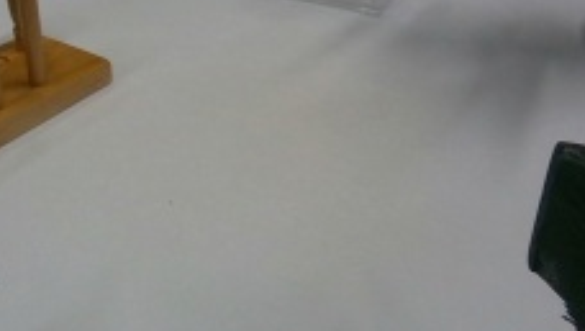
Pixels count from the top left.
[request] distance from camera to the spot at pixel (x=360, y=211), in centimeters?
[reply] 25.5
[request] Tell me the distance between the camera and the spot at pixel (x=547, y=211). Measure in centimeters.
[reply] 8.5
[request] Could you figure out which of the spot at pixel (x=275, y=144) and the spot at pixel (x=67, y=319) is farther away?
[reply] spot at pixel (x=275, y=144)
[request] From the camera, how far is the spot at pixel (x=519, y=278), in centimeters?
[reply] 23.5
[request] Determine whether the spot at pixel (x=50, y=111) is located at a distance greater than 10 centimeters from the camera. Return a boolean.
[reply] True
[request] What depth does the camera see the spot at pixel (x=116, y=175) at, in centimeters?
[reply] 25.2
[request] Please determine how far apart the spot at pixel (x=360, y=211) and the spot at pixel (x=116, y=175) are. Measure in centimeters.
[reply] 11.2
